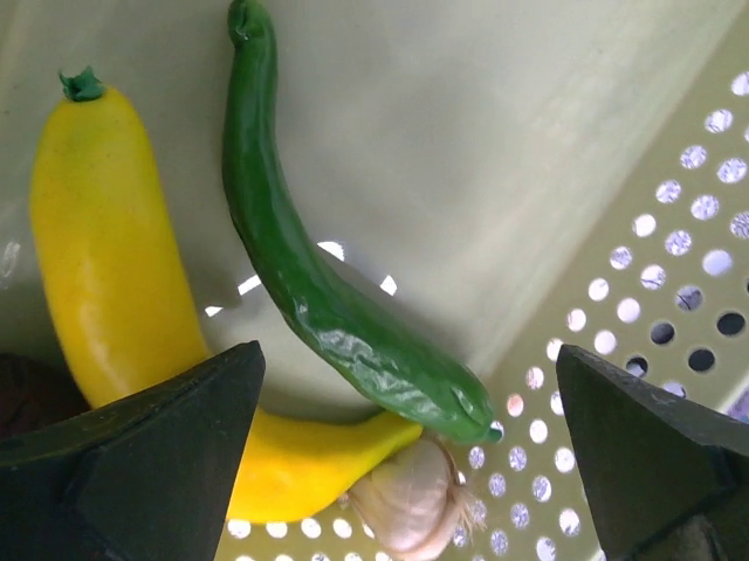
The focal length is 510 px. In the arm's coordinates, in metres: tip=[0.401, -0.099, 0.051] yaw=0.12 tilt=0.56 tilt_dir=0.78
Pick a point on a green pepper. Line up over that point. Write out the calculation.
Green pepper: pixel (409, 376)
Where the gripper would land: (388, 326)
Gap right in the image ~ 0.003 m
Gap up in the image ~ -0.016 m
Image right, in the arm's axes = (cos(yaw), sin(yaw)) = (cos(0.12), sin(0.12)) = (0.993, 0.120)
Image up, in the arm's axes = (-sin(yaw), cos(yaw)) = (-0.120, 0.993)
Move = gap right * image right + gap up * image up = 0.003 * (0.993, 0.120) + (-0.016) * (-0.120, 0.993) = (0.005, -0.016) m
New position = tip + move = (0.401, -0.099) + (0.005, -0.016) = (0.406, -0.115) m
Distance to move = sqrt(0.005**2 + (-0.016)**2) = 0.017 m
Lined up already (within 0.02 m)? 0.017 < 0.02, so yes
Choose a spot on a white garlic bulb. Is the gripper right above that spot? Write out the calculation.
White garlic bulb: pixel (412, 501)
Where the gripper would land: (388, 326)
Gap right in the image ~ 0.003 m
Gap up in the image ~ -0.076 m
Image right, in the arm's axes = (cos(yaw), sin(yaw)) = (cos(0.12), sin(0.12)) = (0.993, 0.120)
Image up, in the arm's axes = (-sin(yaw), cos(yaw)) = (-0.120, 0.993)
Move = gap right * image right + gap up * image up = 0.003 * (0.993, 0.120) + (-0.076) * (-0.120, 0.993) = (0.012, -0.075) m
New position = tip + move = (0.401, -0.099) + (0.012, -0.075) = (0.413, -0.174) m
Distance to move = sqrt(0.012**2 + (-0.075)**2) = 0.076 m
Lined up (within 0.02 m)? 0.076 >= 0.02, so no
